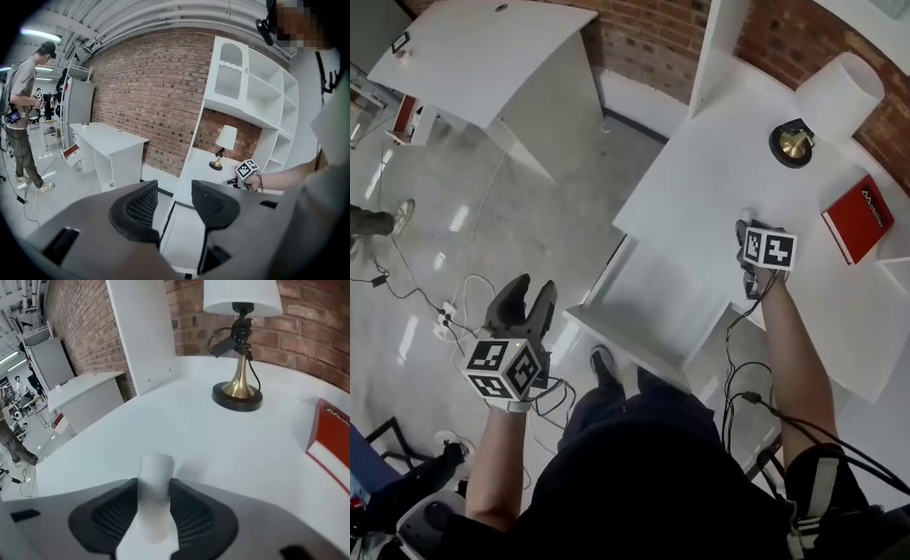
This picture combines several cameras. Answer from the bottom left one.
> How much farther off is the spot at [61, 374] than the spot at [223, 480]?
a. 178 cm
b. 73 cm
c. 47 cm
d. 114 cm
d
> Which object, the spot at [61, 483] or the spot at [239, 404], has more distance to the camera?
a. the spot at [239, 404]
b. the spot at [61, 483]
a
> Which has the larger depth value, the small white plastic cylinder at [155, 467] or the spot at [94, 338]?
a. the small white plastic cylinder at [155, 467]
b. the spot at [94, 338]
b
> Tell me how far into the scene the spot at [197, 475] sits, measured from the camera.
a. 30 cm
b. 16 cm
b
